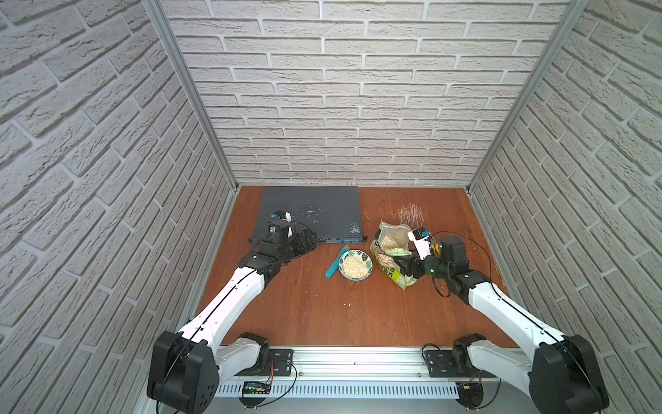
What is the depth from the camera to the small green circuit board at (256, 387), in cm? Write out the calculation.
True size ≈ 8.9 cm
Opposite edges: (242, 387), (271, 387)
Apparent size = 271 − 242 = 29 px
Focal length ≈ 250 px
Depth = focal length × true size / apparent size = 250 × 8.9 / 29 = 76.7 cm
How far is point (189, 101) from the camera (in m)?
0.91
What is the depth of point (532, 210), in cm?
88.0
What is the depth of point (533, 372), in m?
0.43
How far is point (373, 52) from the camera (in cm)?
80.9
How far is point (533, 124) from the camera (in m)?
0.88
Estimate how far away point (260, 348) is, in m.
0.65
